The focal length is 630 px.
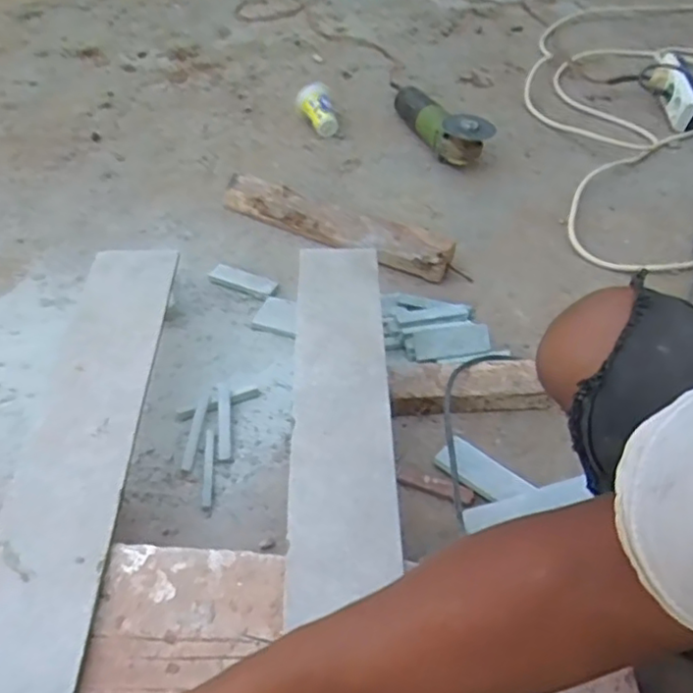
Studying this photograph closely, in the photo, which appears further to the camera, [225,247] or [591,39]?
[591,39]

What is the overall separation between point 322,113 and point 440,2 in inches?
27.78

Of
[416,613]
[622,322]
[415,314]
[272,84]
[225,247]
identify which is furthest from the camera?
[272,84]

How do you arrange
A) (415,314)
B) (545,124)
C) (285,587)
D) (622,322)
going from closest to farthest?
1. (622,322)
2. (285,587)
3. (415,314)
4. (545,124)

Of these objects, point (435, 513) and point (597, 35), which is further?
point (597, 35)

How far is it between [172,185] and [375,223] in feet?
1.328

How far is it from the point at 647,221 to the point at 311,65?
813mm

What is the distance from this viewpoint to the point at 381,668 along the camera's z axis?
1.105 ft

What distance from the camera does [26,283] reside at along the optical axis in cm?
94.6

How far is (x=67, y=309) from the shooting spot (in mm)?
900

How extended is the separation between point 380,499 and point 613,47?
46.93 inches

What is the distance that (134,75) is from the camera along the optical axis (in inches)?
56.36

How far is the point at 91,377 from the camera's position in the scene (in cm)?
66.6

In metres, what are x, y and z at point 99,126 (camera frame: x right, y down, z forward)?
(-0.491, -0.438, 1.261)

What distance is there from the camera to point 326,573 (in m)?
0.531

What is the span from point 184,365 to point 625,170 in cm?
79.9

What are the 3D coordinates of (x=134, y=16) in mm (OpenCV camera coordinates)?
(-560, -875, 1679)

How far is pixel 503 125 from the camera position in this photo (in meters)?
1.191

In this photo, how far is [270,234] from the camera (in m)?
1.006

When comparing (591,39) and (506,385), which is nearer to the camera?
(506,385)

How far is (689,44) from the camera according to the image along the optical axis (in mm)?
1345

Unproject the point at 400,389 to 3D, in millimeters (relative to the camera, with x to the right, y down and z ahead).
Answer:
(64, 50, 749)

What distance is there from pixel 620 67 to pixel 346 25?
67.0cm
